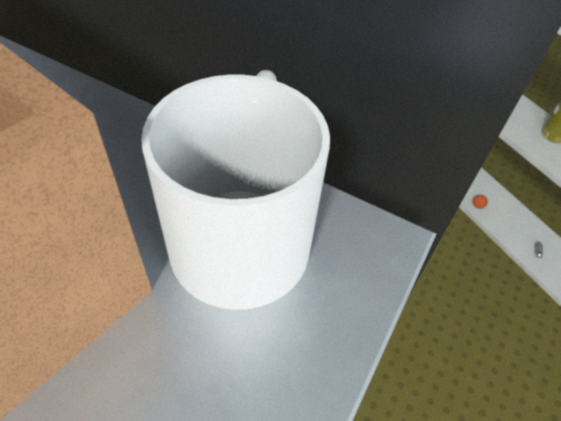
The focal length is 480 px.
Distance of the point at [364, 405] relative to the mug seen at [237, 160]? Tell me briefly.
Straight line: 38.7 inches.
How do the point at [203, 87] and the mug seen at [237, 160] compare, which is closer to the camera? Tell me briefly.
The point at [203, 87] is nearer the lens.
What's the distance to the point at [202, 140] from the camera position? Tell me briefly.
Maybe 9.7 inches.
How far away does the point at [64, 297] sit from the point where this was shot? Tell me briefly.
About 7.7 inches from the camera.
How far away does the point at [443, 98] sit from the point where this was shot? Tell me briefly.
The camera is 12.6 inches from the point at [443, 98].
